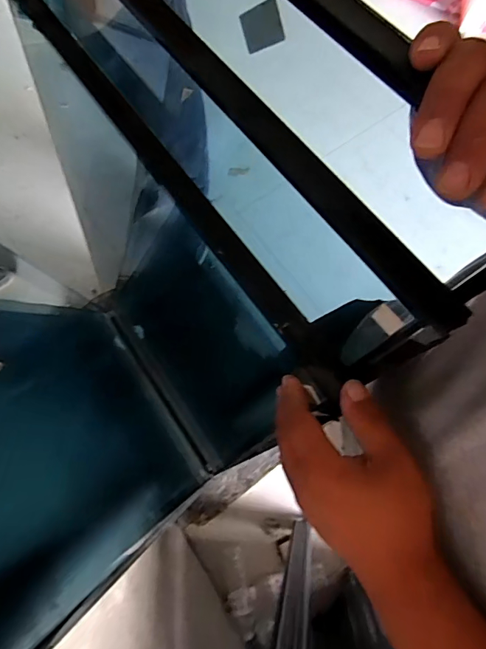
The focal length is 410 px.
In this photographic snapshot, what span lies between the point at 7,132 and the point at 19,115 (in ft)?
0.347

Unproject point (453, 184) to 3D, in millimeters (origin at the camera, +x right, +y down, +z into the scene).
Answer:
(100, -67, 191)

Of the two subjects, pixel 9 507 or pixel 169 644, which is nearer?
pixel 169 644

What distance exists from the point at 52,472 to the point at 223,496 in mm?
518

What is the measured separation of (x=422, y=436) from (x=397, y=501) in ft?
0.189

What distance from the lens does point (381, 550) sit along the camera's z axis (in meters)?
0.306

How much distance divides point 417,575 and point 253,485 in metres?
1.158

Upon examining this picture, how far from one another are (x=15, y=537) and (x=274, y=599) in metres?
0.744

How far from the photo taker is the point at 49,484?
3.875 ft

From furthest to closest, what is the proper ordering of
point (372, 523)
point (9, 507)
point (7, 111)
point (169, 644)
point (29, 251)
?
point (7, 111)
point (29, 251)
point (9, 507)
point (169, 644)
point (372, 523)

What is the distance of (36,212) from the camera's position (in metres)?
1.688

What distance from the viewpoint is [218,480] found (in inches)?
54.91

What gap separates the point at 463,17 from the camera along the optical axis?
1.884 m

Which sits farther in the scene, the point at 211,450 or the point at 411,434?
the point at 211,450

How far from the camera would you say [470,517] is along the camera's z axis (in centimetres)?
30.8

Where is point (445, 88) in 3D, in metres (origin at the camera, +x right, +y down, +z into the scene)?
(0.095, -0.111, 0.183)

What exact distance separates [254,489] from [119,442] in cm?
45.6

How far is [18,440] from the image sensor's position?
1.217 metres

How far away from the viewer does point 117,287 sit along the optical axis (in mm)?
1659

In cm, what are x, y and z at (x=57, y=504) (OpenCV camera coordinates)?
(-48.7, 46.2, 115.2)

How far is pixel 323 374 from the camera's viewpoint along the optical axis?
36.1cm

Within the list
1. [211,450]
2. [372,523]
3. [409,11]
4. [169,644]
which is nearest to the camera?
[372,523]

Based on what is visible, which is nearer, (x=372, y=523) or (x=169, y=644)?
(x=372, y=523)
